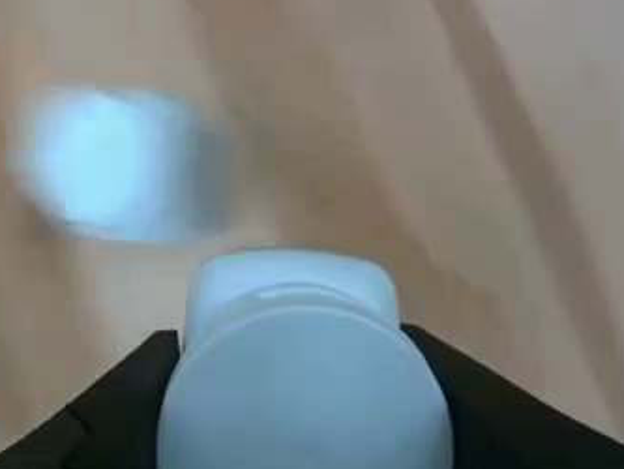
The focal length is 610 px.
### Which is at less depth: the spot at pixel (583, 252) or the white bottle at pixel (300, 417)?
the white bottle at pixel (300, 417)

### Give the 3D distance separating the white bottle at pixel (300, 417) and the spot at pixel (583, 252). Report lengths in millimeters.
205 mm

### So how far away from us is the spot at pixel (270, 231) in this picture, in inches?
10.0 in

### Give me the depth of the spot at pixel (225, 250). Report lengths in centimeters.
25.5 cm

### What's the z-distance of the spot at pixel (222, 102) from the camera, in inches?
10.0 in

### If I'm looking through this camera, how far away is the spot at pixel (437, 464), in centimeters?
8.0 cm

